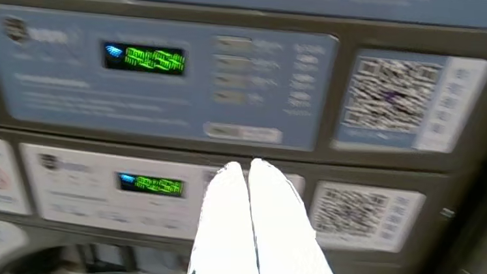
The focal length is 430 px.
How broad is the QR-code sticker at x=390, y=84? 0.067 metres
